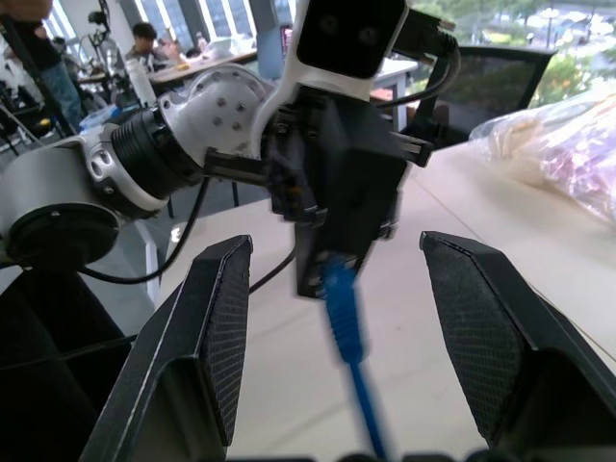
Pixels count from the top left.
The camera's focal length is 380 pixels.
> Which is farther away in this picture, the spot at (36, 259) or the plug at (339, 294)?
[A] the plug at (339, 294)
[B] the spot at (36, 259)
B
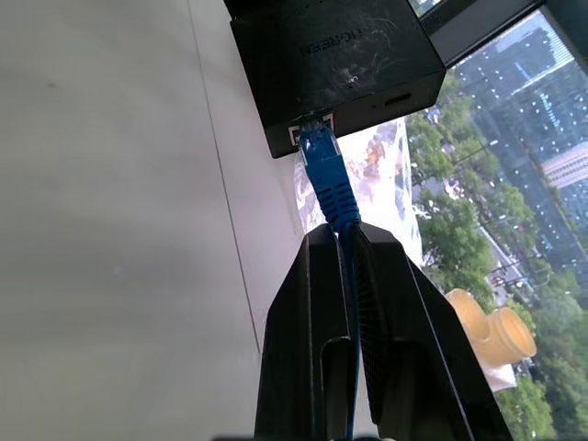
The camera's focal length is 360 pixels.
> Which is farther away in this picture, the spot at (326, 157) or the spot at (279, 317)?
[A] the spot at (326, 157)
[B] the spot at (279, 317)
A
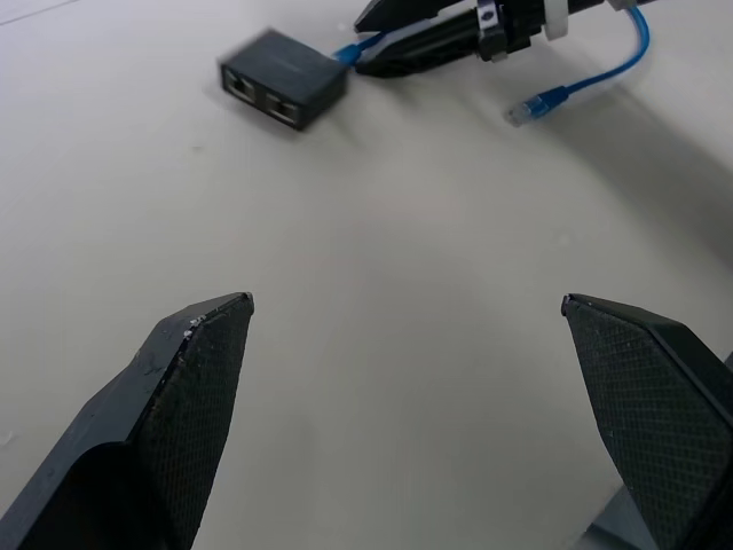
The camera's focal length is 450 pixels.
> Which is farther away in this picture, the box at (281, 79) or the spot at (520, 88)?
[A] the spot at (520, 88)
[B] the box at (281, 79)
A
